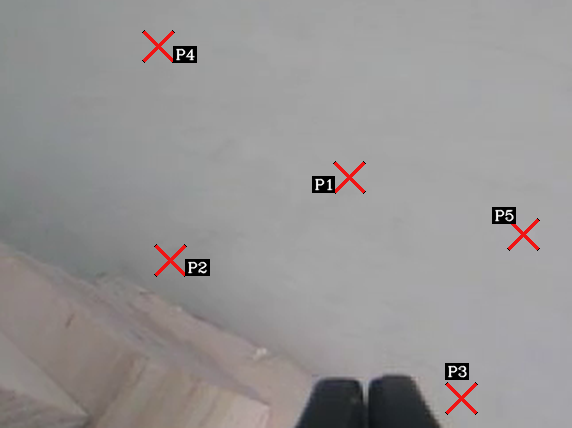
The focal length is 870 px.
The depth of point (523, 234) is 0.287 m.
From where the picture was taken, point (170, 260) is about 0.345 m away.
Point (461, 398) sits 0.276 m from the camera.
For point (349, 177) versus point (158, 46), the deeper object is point (158, 46).
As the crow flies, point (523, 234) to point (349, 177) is 0.070 m.
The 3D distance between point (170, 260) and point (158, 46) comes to 0.103 m.
